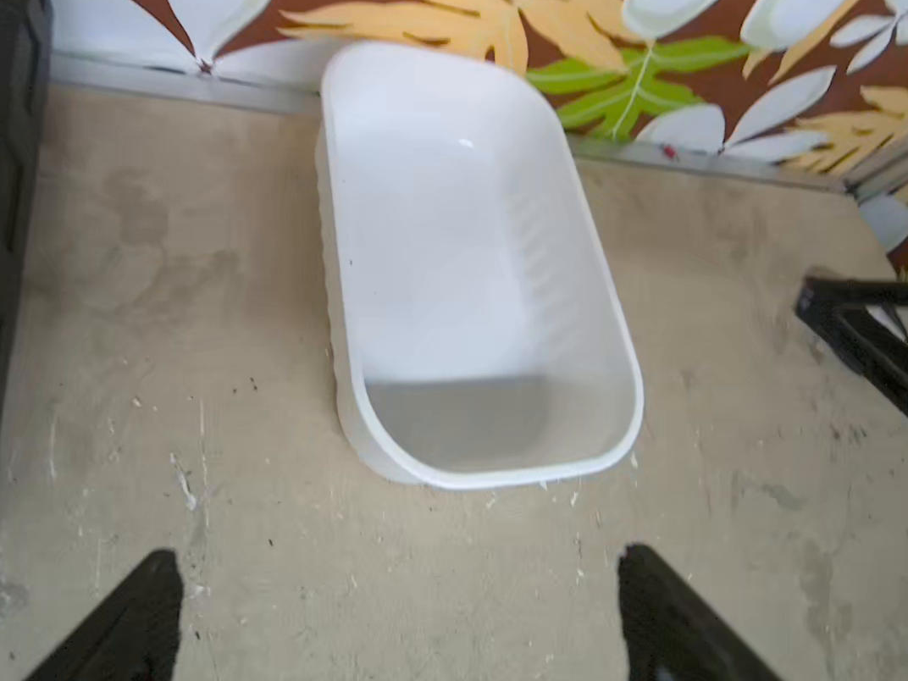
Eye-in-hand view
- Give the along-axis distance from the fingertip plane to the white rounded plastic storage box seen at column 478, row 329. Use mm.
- Around 243 millimetres forward.
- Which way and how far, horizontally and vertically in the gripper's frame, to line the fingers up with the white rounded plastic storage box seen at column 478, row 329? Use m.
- Shift 0.046 metres right and 0.114 metres down.
